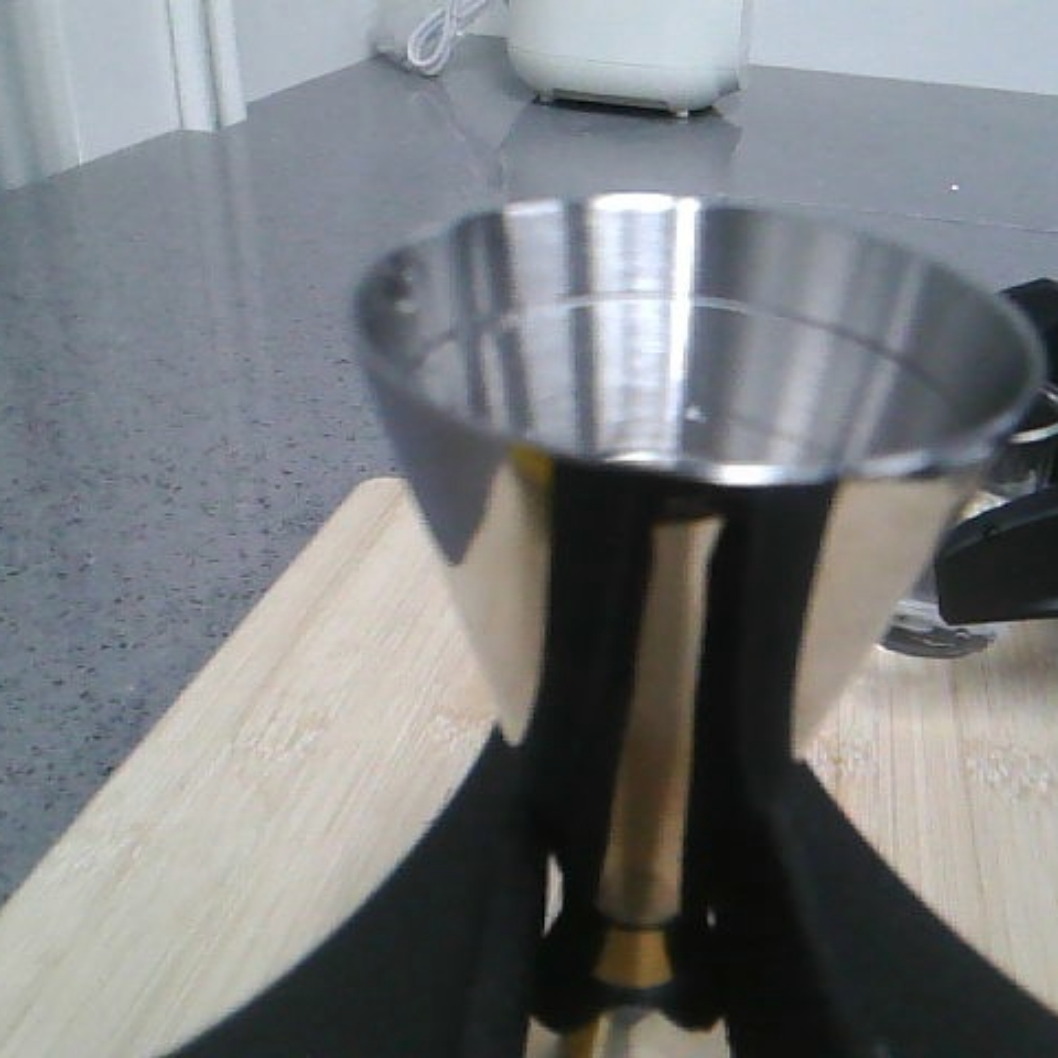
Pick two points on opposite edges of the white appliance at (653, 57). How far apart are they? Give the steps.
True size ≈ 19.9 cm
Endpoints: (512, 57), (746, 57)
Size in pixels = 746 − 512 = 234 px
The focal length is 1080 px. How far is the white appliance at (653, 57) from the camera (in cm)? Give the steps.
Depth = focal length × true size / size in pixels = 1080 × 19.9 / 234 = 91.8 cm
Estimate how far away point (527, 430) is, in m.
0.09
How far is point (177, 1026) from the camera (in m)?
0.18
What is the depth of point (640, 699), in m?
0.07
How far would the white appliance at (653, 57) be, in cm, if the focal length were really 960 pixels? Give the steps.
Depth = focal length × true size / size in pixels = 960 × 19.9 / 234 = 81.6 cm
